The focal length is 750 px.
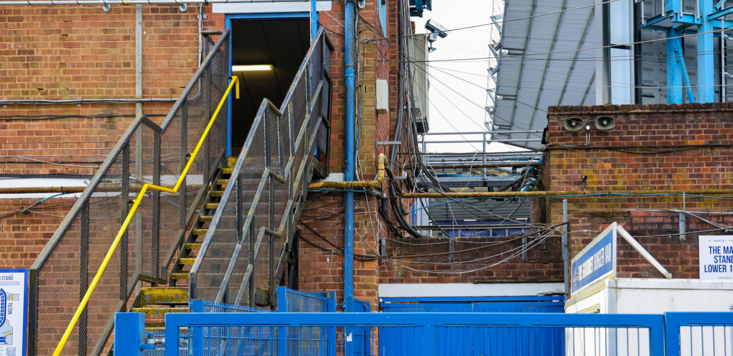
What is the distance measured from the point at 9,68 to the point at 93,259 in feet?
19.0

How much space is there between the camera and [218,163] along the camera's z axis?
965 centimetres

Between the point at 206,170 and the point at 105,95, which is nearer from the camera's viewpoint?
the point at 206,170

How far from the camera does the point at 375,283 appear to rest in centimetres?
1062

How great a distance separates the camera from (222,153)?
32.2 ft

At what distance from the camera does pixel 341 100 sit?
11047 mm

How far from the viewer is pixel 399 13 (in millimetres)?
15156

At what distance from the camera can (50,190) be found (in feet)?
35.0

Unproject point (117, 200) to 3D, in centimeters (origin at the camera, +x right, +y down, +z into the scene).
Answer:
(-240, 22, 719)

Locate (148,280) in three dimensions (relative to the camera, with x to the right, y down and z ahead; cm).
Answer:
(-215, 101, 737)

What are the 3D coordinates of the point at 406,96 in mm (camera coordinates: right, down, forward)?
(813, -1652, 15203)

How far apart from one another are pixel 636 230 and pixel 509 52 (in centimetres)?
1540

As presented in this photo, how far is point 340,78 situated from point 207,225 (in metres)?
3.04

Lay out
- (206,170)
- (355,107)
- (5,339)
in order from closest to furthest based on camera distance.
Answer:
(5,339) → (206,170) → (355,107)

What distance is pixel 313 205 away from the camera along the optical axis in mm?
10719

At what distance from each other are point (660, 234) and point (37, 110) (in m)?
9.26

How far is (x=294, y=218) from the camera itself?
897cm

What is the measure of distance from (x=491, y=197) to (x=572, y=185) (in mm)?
1439

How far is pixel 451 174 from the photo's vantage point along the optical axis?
778 inches

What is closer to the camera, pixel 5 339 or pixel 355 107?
pixel 5 339

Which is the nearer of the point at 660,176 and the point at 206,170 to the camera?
the point at 206,170

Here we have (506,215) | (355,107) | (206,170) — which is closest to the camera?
(206,170)

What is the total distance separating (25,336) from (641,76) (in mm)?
14447
